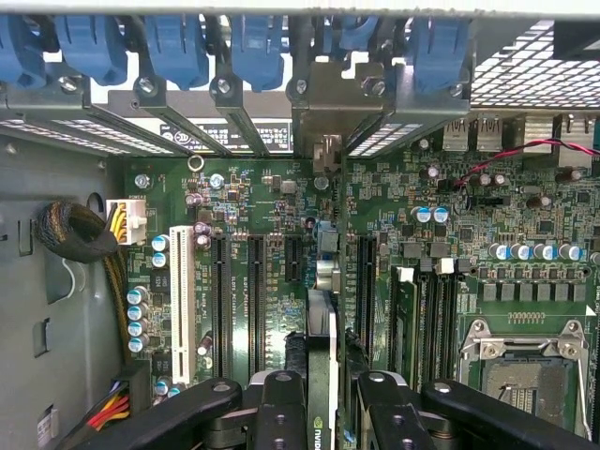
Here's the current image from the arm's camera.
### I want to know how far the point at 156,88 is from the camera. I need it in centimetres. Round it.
10 centimetres.

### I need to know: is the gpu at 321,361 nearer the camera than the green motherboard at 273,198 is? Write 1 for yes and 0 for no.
1

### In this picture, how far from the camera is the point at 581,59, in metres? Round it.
0.08 metres.

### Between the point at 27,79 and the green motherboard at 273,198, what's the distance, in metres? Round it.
0.13 metres.

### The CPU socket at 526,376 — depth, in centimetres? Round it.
21 centimetres.

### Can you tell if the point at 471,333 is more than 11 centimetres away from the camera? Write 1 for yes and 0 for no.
1

